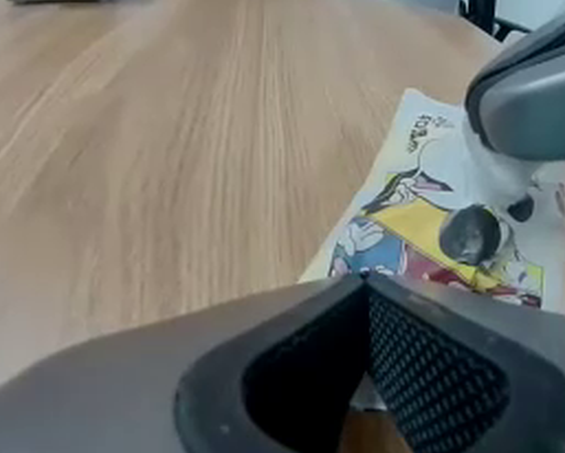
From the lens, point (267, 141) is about 19.4 centimeters away.
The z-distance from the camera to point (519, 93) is 5.9 centimeters.
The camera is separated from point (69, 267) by 12.8 centimeters.
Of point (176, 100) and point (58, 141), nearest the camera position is point (58, 141).
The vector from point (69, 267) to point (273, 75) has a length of 19.7 centimeters.
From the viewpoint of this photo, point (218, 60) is 25.1 centimeters away.
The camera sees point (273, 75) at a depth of 24.9 centimeters.
